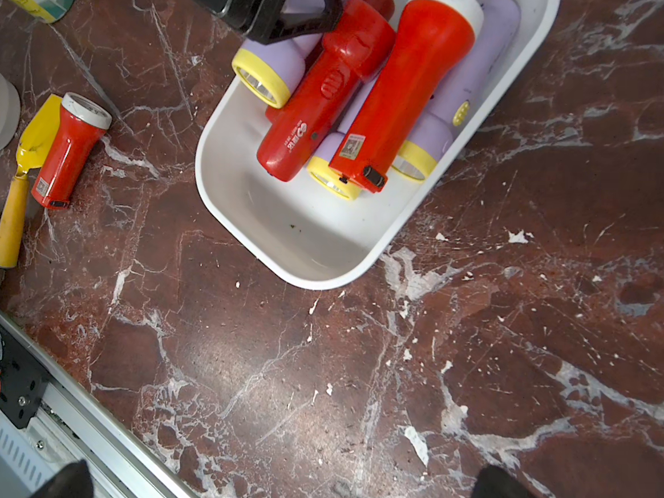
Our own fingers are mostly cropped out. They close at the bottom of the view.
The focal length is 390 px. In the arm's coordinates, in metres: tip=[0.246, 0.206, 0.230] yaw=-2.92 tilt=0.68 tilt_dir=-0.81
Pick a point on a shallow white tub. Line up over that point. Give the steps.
Shallow white tub: pixel (319, 238)
Going straight down, the gripper lands at: (391, 361)
Gap right in the picture: about -0.056 m
Gap up in the picture: about 0.094 m
Picture right, in the arm's axes = (cos(yaw), sin(yaw)) = (cos(-2.92), sin(-2.92)) = (-0.976, -0.220)
Picture up, in the arm's axes = (-sin(yaw), cos(yaw)) = (0.220, -0.976)
Move = gap right * picture right + gap up * picture up = -0.056 * (-0.976, -0.220) + 0.094 * (0.220, -0.976) = (0.075, -0.079) m
Target = tip + move = (0.246, 0.206) + (0.075, -0.079) = (0.321, 0.127) m
Length of the move = sqrt(0.075^2 + (-0.079)^2) = 0.109 m
Lined up before moving (within 0.02 m)? 0.109 >= 0.02, so no
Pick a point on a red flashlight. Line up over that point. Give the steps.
Red flashlight: pixel (441, 17)
Going straight down, the gripper lands at: (391, 361)
Gap right in the picture: about 0.045 m
Gap up in the picture: about 0.198 m
Picture right, in the arm's axes = (cos(yaw), sin(yaw)) = (cos(-2.92), sin(-2.92)) = (-0.976, -0.220)
Picture up, in the arm's axes = (-sin(yaw), cos(yaw)) = (0.220, -0.976)
Move = gap right * picture right + gap up * picture up = 0.045 * (-0.976, -0.220) + 0.198 * (0.220, -0.976) = (0.000, -0.203) m
Target = tip + move = (0.246, 0.206) + (0.000, -0.203) = (0.246, 0.003) m
Length of the move = sqrt(0.000^2 + (-0.203)^2) = 0.203 m
Lined up before moving (within 0.02 m)? 0.203 >= 0.02, so no
